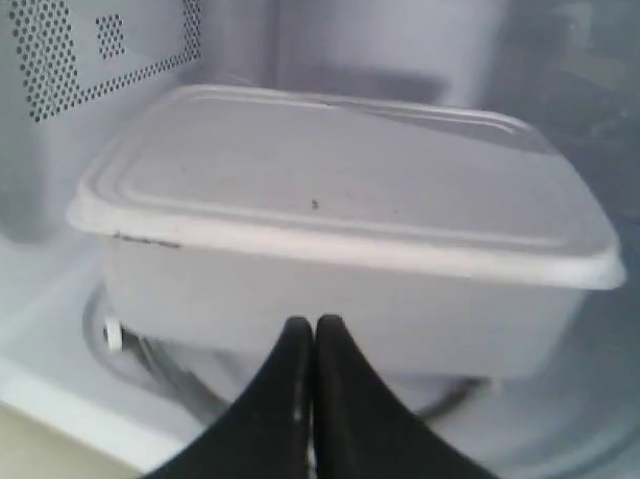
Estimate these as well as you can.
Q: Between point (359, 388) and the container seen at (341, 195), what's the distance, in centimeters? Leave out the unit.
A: 11.0
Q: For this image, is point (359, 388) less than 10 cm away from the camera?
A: Yes
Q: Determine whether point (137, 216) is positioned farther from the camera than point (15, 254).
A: No
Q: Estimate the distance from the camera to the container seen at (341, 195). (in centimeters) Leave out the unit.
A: 18.8
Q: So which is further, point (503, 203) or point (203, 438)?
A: point (503, 203)
